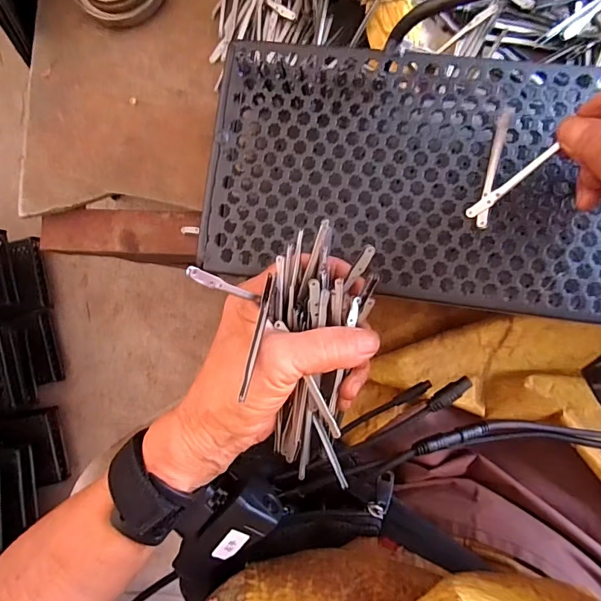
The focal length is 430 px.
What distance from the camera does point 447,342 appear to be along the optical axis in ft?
1.17

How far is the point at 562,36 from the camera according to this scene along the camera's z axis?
29.5 centimetres

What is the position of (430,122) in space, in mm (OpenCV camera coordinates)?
(75, -103, 248)

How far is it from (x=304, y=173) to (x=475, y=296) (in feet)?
0.40

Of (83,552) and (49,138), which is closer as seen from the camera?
(83,552)

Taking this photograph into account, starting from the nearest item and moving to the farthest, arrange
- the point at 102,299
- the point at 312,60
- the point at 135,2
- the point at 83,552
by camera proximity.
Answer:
the point at 83,552
the point at 312,60
the point at 135,2
the point at 102,299

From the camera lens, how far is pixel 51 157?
348 millimetres

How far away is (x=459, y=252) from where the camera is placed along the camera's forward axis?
247 mm

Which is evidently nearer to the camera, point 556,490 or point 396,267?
point 396,267

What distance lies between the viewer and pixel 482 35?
30.7cm

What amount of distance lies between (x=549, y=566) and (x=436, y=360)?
149 millimetres

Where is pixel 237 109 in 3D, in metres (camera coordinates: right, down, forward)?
(-0.038, -0.117, 0.258)

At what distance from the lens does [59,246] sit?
35.9cm

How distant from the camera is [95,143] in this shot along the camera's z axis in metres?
0.35

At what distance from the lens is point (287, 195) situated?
0.832 ft

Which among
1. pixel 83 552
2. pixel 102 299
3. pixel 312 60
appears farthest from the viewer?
pixel 102 299

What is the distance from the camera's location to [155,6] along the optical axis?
339 mm

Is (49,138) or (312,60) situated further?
(49,138)

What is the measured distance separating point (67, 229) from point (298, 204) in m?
0.23

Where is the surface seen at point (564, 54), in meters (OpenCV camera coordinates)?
(0.185, -0.173, 0.305)

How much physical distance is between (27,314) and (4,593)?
74.2 cm

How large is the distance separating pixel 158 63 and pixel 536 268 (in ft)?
1.06

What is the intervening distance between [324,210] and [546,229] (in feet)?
0.40
